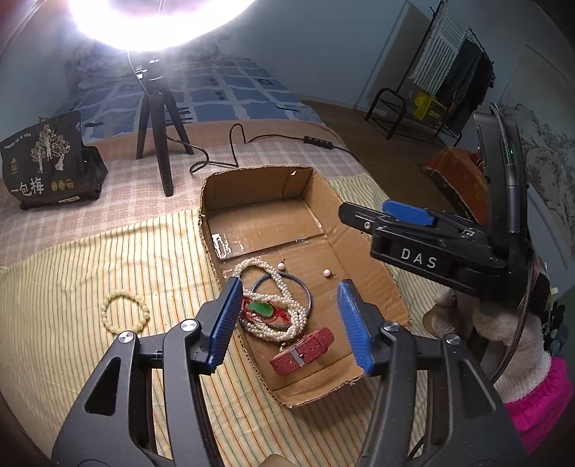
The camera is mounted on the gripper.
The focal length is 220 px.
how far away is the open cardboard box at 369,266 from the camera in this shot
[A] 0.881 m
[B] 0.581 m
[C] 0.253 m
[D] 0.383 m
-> C
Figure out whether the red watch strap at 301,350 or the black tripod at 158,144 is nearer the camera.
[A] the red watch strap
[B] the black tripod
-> A
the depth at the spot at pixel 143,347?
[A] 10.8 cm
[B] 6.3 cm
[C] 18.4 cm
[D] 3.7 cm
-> B
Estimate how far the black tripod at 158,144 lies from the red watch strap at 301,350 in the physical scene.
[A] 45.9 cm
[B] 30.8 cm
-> B
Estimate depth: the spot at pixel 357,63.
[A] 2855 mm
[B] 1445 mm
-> B
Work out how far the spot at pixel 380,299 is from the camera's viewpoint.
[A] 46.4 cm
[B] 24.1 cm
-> B
